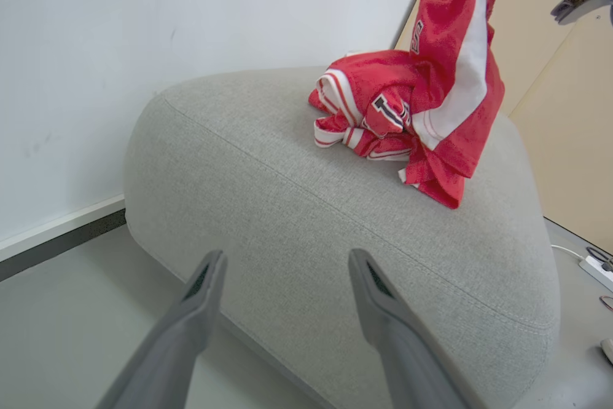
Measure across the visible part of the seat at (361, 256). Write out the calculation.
Actual span ≈ 52.7 cm
Opposite edges: (125, 195), (560, 309)
Span in pixels = √((560 - 125)² + (309 - 195)²) = 450 px
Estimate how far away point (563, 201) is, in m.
1.21
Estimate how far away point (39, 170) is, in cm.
42.2
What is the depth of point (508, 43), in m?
1.03
